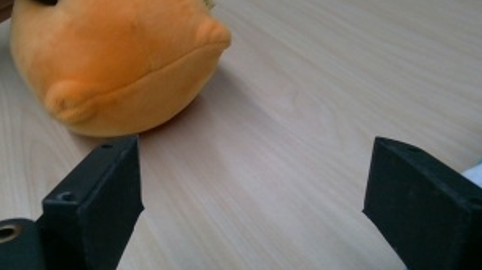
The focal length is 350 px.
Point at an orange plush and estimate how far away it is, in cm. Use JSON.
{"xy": [117, 50], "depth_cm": 18.4}
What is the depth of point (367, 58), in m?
0.295
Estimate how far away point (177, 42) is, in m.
0.193
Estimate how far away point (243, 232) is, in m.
0.184
